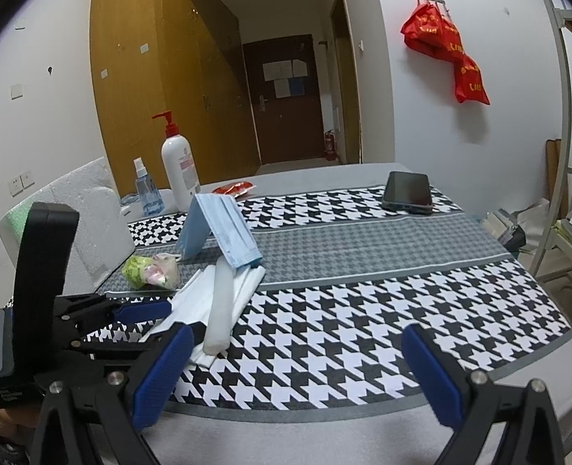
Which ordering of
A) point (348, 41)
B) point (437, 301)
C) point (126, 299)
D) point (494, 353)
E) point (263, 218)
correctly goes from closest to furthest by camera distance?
1. point (494, 353)
2. point (437, 301)
3. point (126, 299)
4. point (263, 218)
5. point (348, 41)

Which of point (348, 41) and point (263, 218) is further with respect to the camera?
point (348, 41)

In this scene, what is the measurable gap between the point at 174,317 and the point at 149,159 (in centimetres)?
156.7

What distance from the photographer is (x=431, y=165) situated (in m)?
1.22

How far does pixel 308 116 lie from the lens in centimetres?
355.3

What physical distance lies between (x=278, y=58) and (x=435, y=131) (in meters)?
3.02

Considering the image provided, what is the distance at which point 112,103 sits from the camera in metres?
1.22

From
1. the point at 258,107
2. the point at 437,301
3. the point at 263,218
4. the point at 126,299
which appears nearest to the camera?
the point at 437,301

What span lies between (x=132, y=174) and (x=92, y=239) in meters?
1.52

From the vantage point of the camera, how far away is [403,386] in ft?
0.41

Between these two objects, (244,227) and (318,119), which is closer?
(244,227)

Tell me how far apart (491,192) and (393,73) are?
997 millimetres

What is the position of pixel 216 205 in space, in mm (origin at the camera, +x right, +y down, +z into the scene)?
(-75, -30, 262)

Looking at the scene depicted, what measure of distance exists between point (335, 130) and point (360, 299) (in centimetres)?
353.0

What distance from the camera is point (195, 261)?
295 millimetres

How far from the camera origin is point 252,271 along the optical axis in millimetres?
248

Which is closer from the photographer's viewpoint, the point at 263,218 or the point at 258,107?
the point at 263,218

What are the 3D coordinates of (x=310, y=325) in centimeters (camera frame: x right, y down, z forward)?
(1.9, 7.2, 18.6)

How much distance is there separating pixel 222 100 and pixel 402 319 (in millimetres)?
2664

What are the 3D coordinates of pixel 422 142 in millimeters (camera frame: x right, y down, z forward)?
(741, -512, 1168)

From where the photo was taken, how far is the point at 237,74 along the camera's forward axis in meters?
2.82

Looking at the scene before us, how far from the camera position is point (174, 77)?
4.298 feet

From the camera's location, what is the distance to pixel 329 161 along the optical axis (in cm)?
355.6
